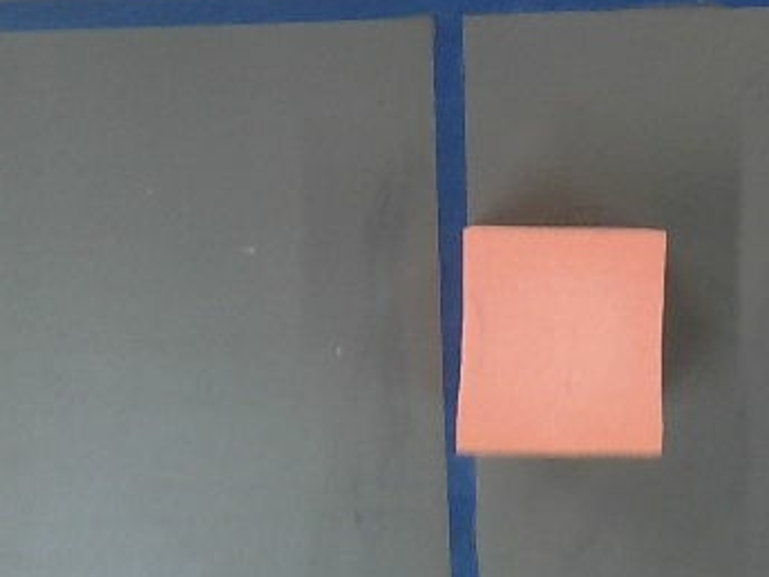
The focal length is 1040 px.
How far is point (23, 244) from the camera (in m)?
0.34
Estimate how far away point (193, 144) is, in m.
0.34
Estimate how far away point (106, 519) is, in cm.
35.8
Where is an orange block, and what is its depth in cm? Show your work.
Position in the image: (559, 374)
Edge pixels: (560, 455), (563, 229)
Span in pixels = sqrt((563 - 560)^2 + (455 - 229)^2) = 226 px
Real span ≈ 6.4 cm
Distance from the camera = focal length * real span / span in pixels = 1040 * 6.4 / 226 = 29.5 cm
